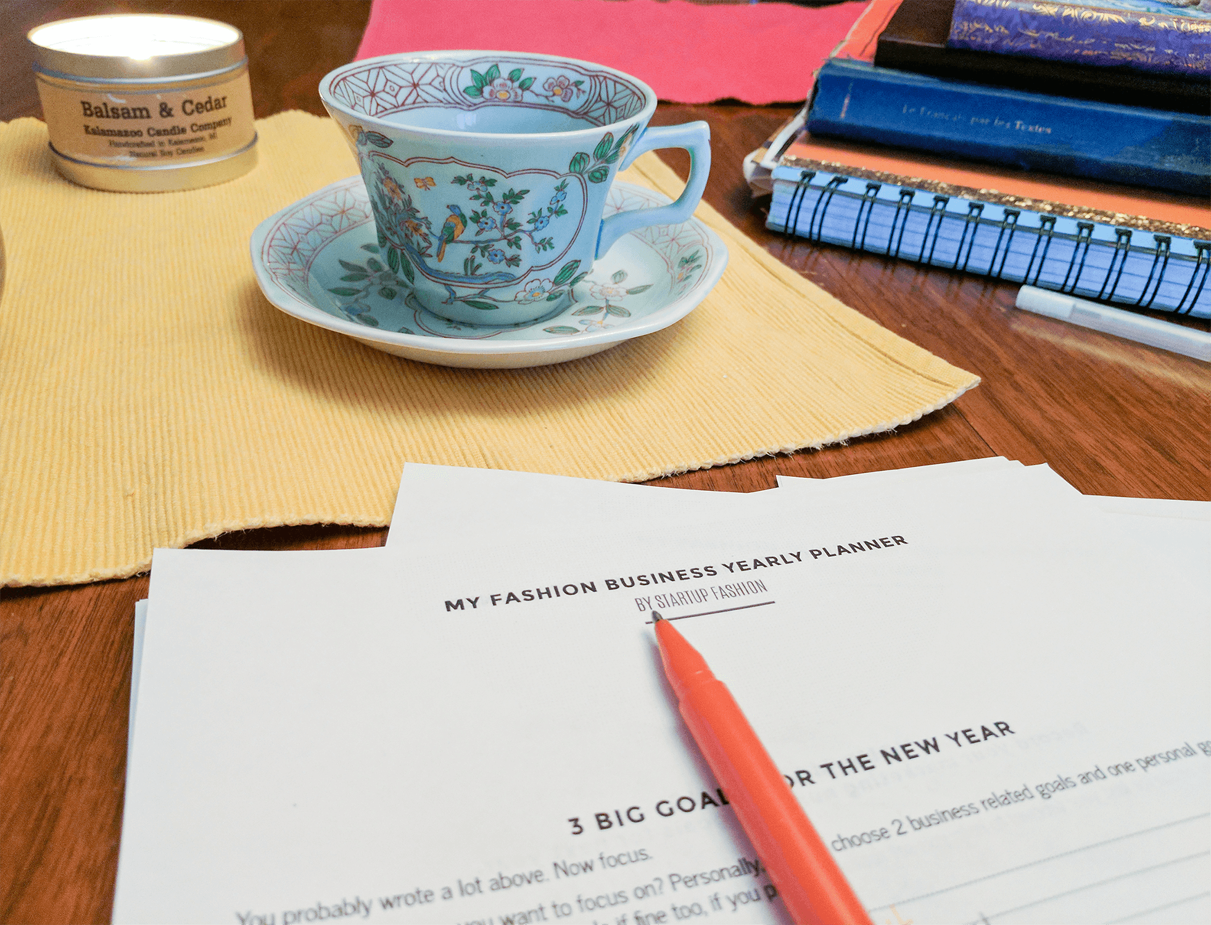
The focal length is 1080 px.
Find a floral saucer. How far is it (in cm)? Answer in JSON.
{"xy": [392, 322], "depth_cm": 31.8}
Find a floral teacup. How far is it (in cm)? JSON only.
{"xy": [501, 171], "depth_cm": 28.4}
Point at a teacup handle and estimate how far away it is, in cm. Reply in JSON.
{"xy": [689, 194], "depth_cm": 33.6}
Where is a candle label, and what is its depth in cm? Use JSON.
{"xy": [149, 121], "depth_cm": 39.3}
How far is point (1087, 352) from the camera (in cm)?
35.2
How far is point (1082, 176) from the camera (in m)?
0.398
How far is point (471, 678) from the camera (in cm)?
22.0
